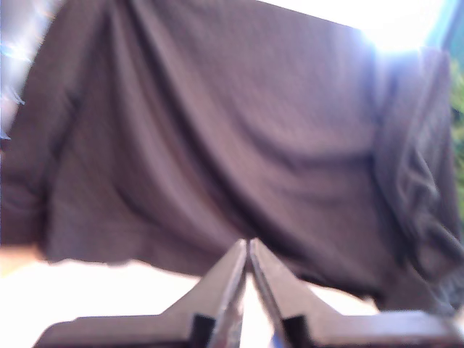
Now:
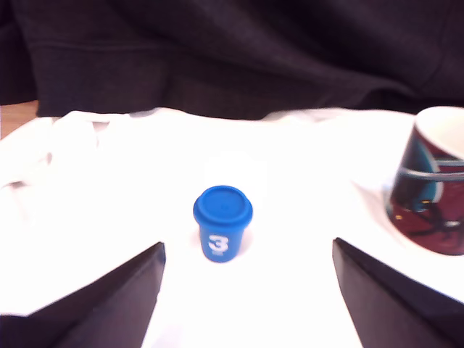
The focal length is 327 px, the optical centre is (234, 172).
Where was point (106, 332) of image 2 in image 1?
on the gripper
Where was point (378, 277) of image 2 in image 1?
on the gripper
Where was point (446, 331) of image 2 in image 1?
on the gripper
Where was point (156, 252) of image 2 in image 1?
on the gripper
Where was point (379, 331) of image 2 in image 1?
on the gripper
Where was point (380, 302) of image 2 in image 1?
on the gripper
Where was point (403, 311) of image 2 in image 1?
on the gripper
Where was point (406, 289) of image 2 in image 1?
on the gripper
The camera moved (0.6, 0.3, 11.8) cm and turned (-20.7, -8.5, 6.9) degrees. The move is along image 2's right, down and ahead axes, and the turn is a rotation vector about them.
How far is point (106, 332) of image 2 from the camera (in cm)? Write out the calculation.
Match in image 1: it moves with the camera, so can't triangulate
Depth by eye ≈ 8.8 cm
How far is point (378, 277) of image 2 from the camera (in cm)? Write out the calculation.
Match in image 1: it moves with the camera, so can't triangulate
Depth by eye ≈ 9.6 cm
